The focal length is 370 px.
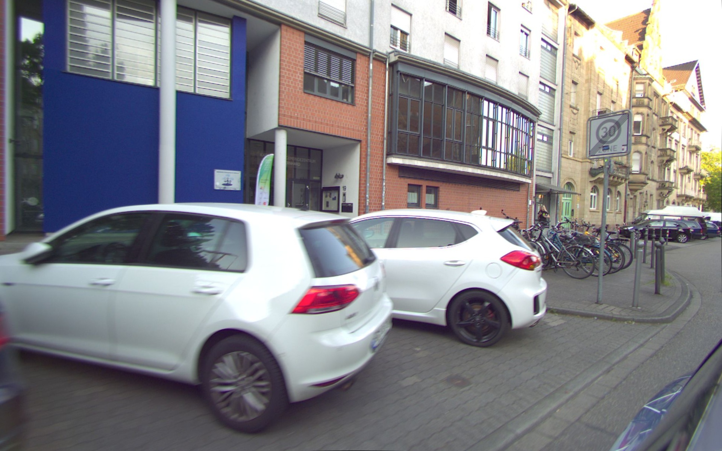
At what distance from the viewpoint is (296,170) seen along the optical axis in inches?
752

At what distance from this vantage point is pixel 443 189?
18233 millimetres

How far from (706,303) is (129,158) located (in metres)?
13.6

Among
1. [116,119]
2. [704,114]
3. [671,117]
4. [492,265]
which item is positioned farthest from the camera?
[704,114]

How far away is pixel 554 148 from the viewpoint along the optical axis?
26.4m

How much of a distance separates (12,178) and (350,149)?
1063 centimetres

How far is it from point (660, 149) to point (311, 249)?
177 ft

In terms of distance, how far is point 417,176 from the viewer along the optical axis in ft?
55.9

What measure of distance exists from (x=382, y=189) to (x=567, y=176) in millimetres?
18394

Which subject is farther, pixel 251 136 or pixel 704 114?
pixel 704 114

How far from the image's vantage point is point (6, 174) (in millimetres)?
8574

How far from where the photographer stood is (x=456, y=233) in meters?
4.39

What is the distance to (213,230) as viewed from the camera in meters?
2.70

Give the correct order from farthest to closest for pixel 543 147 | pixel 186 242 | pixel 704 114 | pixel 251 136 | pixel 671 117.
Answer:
1. pixel 704 114
2. pixel 671 117
3. pixel 543 147
4. pixel 251 136
5. pixel 186 242

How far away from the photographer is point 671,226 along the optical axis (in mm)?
20968

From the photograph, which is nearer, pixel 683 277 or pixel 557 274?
pixel 557 274

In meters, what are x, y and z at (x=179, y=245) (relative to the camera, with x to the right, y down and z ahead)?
(-1.32, 0.18, 2.80)

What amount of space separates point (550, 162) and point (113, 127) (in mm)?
25855

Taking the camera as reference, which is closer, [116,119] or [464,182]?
[116,119]

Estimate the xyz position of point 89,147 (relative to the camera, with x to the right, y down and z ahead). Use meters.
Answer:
(-7.30, -1.94, 10.22)

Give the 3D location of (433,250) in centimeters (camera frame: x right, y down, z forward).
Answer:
(91, 34, 442)

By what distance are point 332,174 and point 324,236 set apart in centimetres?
1390

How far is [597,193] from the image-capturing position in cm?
3099
